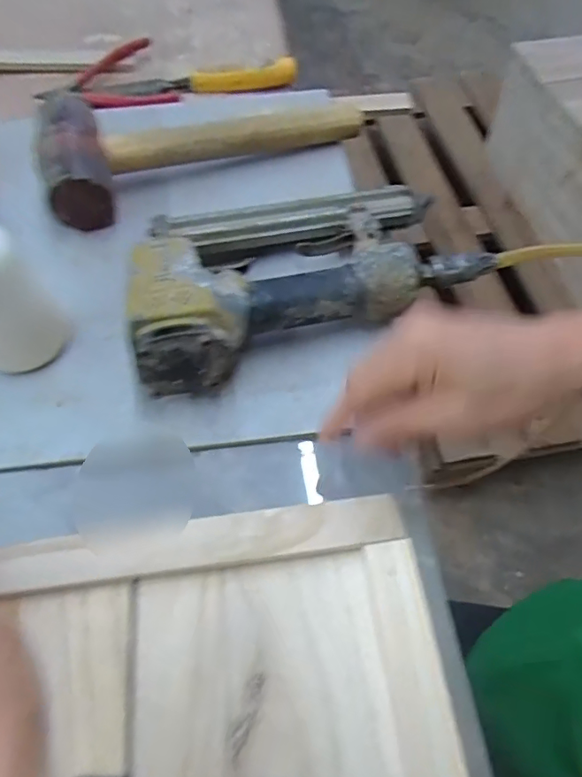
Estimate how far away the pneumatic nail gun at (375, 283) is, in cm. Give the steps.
Edge pixels: (127, 313), (495, 264)
Real size ≈ 26.6 cm
Apparent size = sqrt((495 - 127)^2 + (313 - 264)^2) = 371 px
Focal length ≈ 540 px
Depth = focal length * real size / apparent size = 540 * 26.6 / 371 = 38.7 cm
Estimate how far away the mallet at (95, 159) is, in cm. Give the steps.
Edge pixels: (37, 122), (359, 132)
Real size ≈ 28.7 cm
Apparent size = sqrt((359 - 37)^2 + (132 - 122)^2) = 322 px
Depth = focal length * real size / apparent size = 540 * 28.7 / 322 = 48.1 cm
